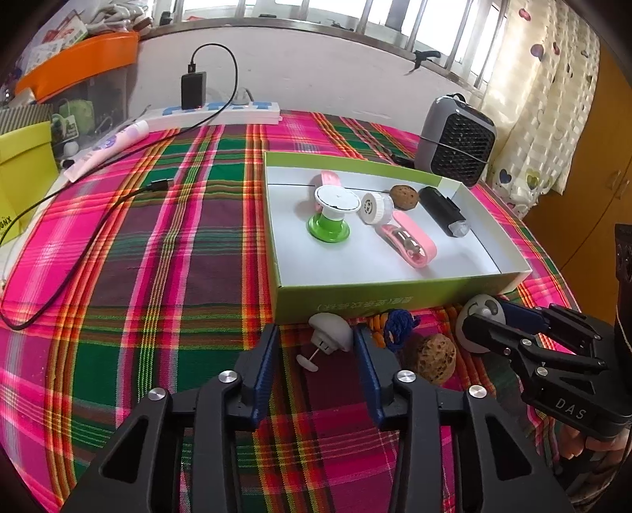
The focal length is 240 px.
(1) If I'm looking through this camera, how far away is point column 506, row 153? Roughly is fine. Tell me briefly.
Solution: Roughly 21 inches.
(2) Distance, point column 437, row 341 to point column 506, row 153? Roughly is fine. Tell me briefly.
Solution: That's roughly 31 inches.
(3) In this image, is point column 249, row 380 over 1.3 inches away from the camera?
Solution: Yes
(4) Which sits closer to the camera, point column 424, row 298 or point column 437, row 341, in this frame? Tell me briefly.
Solution: Closer: point column 437, row 341
(5) depth from camera for point column 156, row 325
Roughly is fine. Tell me briefly.
Solution: Approximately 5 inches.
(6) Tell me how far into the scene point column 373, row 329 sits, measured from the camera. Roughly is fine. Tell me briefly.
Solution: 5 inches.
(7) What's the range from the camera to point column 258, row 349? Roughly is fine. Tell me briefly.
Solution: Close to 4 inches.
(8) In three-dimensional space, how far apart are point column 156, row 325 and point column 249, row 380? Roughly is fine. Tell me briefly.
Solution: approx 3 inches
